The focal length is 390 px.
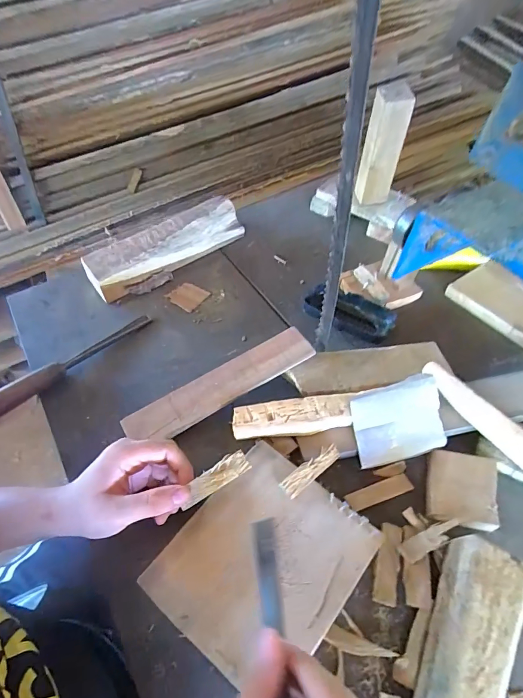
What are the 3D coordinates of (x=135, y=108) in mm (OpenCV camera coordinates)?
(-398, -713, 1253)

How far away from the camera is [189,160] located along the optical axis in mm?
1352

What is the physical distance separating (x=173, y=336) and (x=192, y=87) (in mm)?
1106

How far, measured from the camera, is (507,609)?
0.285 m

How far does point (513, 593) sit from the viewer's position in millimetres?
293

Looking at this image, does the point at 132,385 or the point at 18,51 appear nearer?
the point at 132,385

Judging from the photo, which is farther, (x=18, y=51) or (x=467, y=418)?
(x=18, y=51)

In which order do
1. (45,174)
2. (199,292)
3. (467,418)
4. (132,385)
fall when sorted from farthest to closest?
1. (45,174)
2. (199,292)
3. (132,385)
4. (467,418)

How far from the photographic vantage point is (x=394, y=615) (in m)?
0.318

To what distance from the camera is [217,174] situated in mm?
1402

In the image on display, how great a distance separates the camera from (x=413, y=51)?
60.09 inches

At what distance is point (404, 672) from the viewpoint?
0.286 m

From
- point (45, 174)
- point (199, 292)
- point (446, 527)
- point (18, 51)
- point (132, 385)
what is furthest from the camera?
point (45, 174)

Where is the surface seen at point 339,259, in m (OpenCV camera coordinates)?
(0.067, -0.075, 0.382)

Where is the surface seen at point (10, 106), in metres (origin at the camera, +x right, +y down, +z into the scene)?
(-0.729, -0.676, 1.127)

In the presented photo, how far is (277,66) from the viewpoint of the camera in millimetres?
1317

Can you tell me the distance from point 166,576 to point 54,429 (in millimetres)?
213

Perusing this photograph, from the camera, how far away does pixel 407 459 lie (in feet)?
1.327

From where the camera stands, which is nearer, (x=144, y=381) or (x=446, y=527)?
(x=446, y=527)

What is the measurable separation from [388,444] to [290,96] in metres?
1.295

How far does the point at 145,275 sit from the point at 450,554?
0.487 meters

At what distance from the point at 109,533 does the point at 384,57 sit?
5.345ft

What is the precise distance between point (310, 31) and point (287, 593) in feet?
4.753
